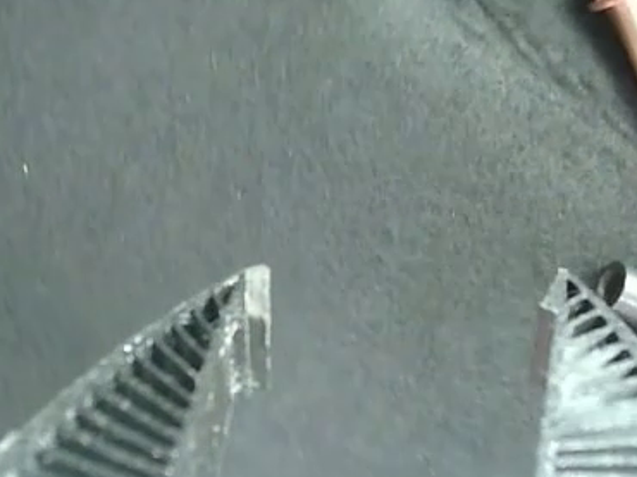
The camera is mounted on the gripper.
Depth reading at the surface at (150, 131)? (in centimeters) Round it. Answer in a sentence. I'd say 24 cm.
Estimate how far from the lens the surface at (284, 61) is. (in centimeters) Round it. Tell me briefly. 24 cm.
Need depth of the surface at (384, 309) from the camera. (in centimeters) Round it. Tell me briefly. Approximately 25 cm.
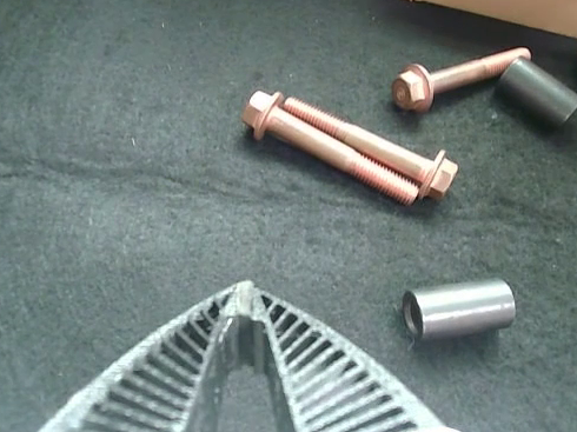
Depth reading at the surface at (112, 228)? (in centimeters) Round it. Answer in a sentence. I'd say 19 cm.
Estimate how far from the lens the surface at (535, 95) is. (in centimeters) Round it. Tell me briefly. 24 cm.
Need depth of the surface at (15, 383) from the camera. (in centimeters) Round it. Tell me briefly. Approximately 17 cm.
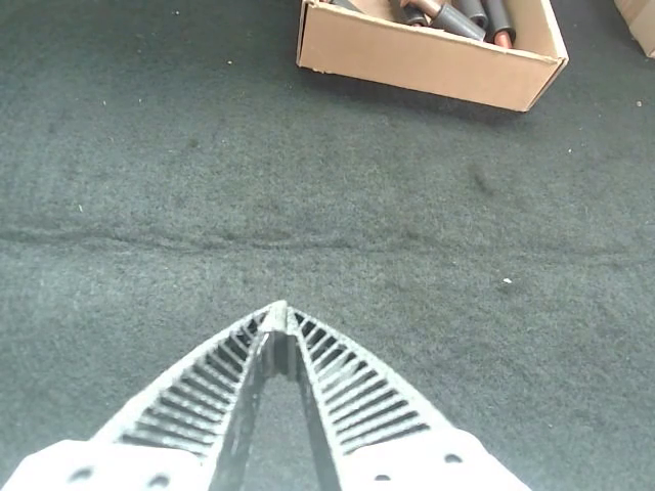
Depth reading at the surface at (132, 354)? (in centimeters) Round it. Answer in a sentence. I'd say 18 cm.
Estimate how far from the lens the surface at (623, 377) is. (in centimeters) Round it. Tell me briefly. 22 cm.
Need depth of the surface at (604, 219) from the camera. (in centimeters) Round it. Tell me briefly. Approximately 26 cm.
